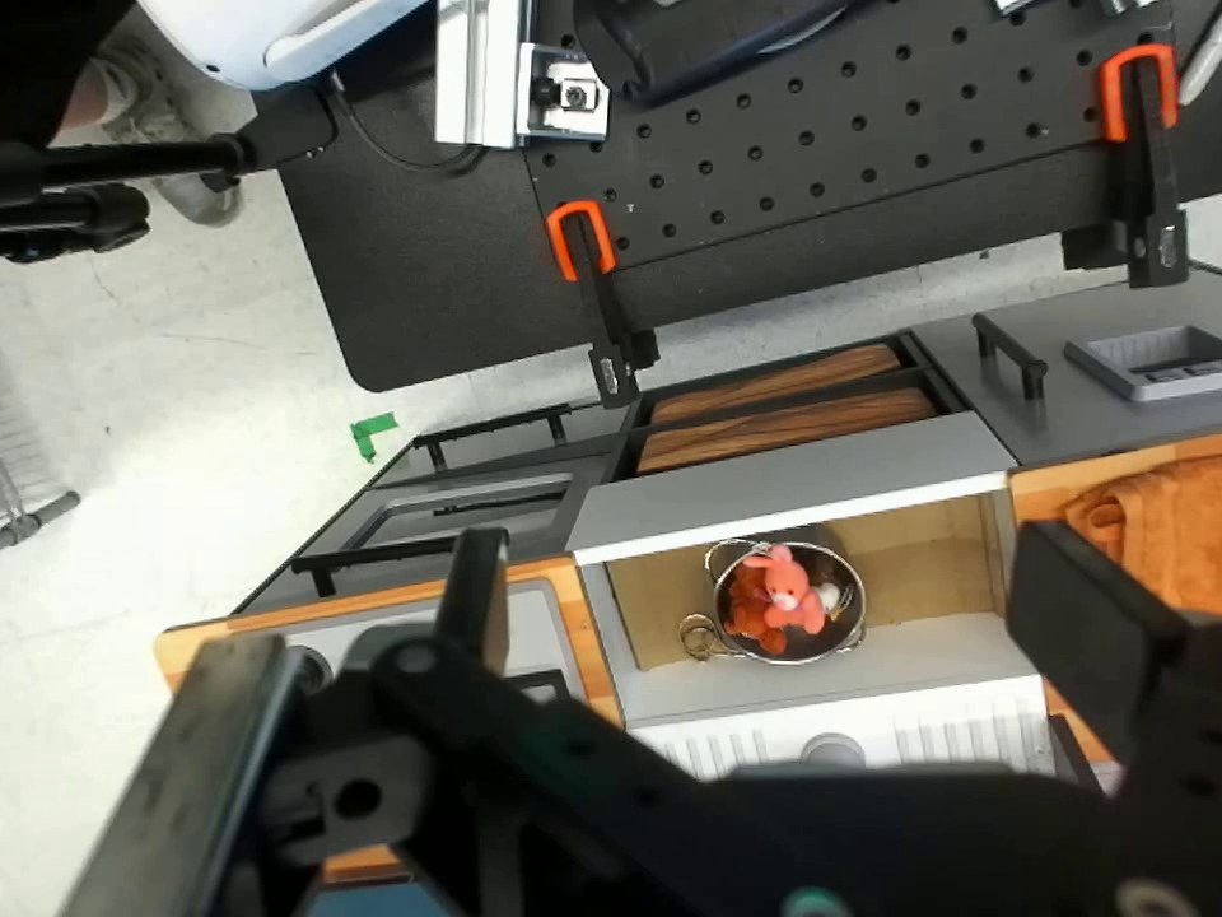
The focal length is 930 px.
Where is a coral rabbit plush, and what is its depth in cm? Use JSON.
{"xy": [794, 600], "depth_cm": 75.7}
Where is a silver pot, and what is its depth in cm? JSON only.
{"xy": [709, 641], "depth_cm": 84.2}
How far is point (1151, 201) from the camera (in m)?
0.42
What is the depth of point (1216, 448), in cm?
63.9
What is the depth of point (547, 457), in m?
1.10
